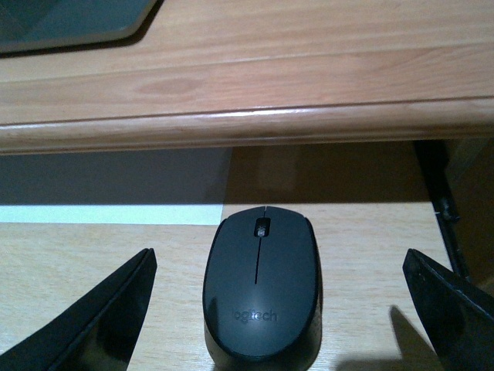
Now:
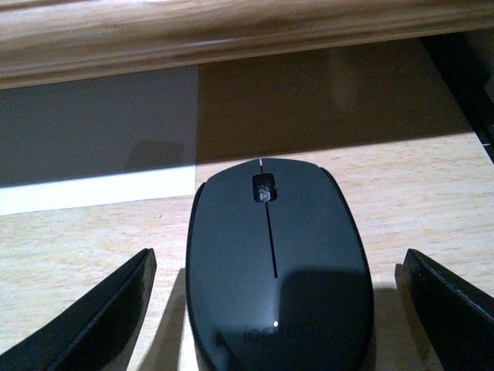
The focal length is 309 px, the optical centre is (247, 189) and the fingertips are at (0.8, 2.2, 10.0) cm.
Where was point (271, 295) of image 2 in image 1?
[251, 294]
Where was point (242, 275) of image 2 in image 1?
[237, 280]
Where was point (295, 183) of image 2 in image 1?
[283, 226]
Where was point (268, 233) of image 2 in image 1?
[257, 256]
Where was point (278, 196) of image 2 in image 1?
[269, 234]
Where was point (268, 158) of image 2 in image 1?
[271, 206]
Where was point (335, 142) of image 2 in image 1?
[324, 199]
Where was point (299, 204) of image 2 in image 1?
[282, 241]
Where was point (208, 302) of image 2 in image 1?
[214, 293]
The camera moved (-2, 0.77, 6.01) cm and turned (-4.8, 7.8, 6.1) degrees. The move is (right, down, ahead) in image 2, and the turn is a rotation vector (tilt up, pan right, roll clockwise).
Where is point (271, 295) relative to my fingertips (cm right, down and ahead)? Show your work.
Same point in image 1: (251, 294)
Lens distortion: small
With the camera's turn undone = (251, 294) rotated by (4.8, -7.8, -6.1) degrees = (219, 268)
Disparity in x = 219 - 271 = -52 px
Pixels from centre = 219 - 247 = -28 px
Depth = (focal length * move right - pixels from centre * move ahead) / disparity = (309 * (-2) - (-28) * 6.01) / (-52) = (-618 - (-168.28)) / (-52) = -449.72 / (-52) = 8.6 cm
Right of the camera = (x - centre x) * depth / focal length = (271 - 247) * 8.6 / 309 = 0.7 cm
Down from the camera = (y - centre y) * depth / focal length = (295 - 189) * 8.6 / 309 = 3.0 cm
From the fingertips = (right, down, depth) - fingertips = (0.7, 3.0, 8.6) - (0.8, 2.2, 10.0) = (-0.1, 0.8, -1.4) cm
Between the fingers? yes
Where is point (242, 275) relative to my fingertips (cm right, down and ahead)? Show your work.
Same point in image 1: (237, 280)
Lens distortion: small
With the camera's turn undone = (237, 280) rotated by (4.8, -7.8, -6.1) degrees = (203, 256)
Disparity in x = 203 - 242 = -39 px
Pixels from centre = 203 - 247 = -44 px
Depth = (focal length * move right - pixels from centre * move ahead) / disparity = (309 * (-2) - (-44) * 6.01) / (-39) = (-618 - (-264.44)) / (-39) = -353.56 / (-39) = 9.1 cm
Right of the camera = (x - centre x) * depth / focal length = (242 - 247) * 9.1 / 309 = -0.1 cm
Down from the camera = (y - centre y) * depth / focal length = (275 - 189) * 9.1 / 309 = 2.5 cm
From the fingertips = (right, down, depth) - fingertips = (-0.1, 2.5, 9.1) - (0.8, 2.2, 10.0) = (-0.9, 0.3, -0.9) cm
Between the fingers? yes
